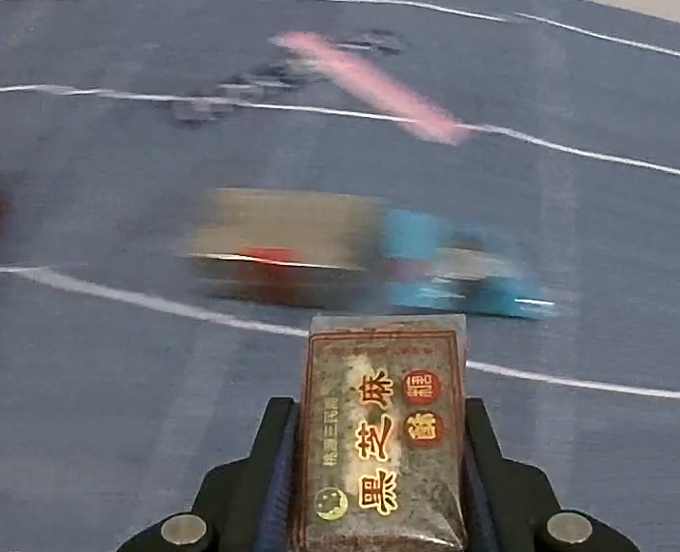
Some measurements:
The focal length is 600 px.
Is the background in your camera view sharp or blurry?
Blurry, with motion blur
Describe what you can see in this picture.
A gripper holds a clear-wrapped pack with yellow Chinese characters above a blue-grey surface with white lines, where a tan and blue object, a pink stick-like object and a dark object appear blurred.
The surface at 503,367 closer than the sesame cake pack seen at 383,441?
no
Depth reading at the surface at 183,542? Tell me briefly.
Close to 0.073 metres.
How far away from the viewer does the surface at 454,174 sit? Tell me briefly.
Maybe 0.266 metres.
